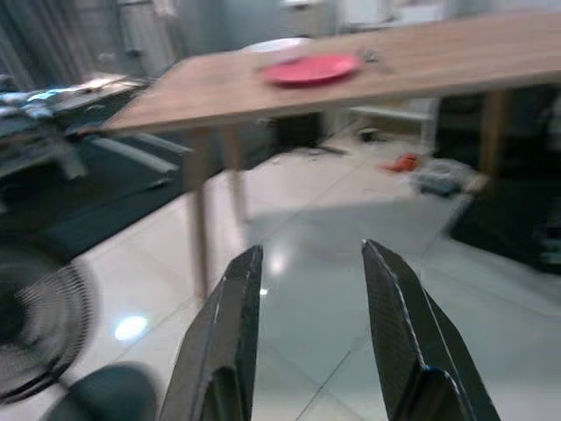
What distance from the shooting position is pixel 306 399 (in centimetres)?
84.4

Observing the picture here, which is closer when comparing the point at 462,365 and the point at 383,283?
the point at 462,365

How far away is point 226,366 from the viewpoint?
2.57 inches

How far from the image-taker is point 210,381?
0.206 ft

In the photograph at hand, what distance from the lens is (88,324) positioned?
674 mm

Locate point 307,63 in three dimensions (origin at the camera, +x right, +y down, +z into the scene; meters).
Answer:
(0.052, -0.327, 0.807)

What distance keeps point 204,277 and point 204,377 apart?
895 mm

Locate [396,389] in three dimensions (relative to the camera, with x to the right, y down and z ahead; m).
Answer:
(0.023, 0.037, 0.073)

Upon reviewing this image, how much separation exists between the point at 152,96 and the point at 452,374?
0.85 m

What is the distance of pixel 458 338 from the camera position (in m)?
0.08

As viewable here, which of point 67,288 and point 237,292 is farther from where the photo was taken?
point 67,288

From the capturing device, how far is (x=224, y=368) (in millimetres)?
65

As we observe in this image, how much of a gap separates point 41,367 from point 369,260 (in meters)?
0.69

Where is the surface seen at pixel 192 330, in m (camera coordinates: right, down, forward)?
(-0.020, 0.026, 0.078)

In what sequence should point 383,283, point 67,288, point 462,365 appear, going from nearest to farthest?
point 462,365
point 383,283
point 67,288

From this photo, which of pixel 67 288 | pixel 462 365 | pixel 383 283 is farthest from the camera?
pixel 67 288

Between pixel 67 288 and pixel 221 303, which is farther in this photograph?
pixel 67 288

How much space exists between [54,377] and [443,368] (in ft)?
2.38

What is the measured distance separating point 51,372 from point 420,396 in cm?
71.8

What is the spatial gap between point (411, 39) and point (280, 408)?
944 millimetres

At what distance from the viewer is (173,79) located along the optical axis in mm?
919

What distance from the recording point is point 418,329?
0.07 meters

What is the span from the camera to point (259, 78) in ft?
2.60
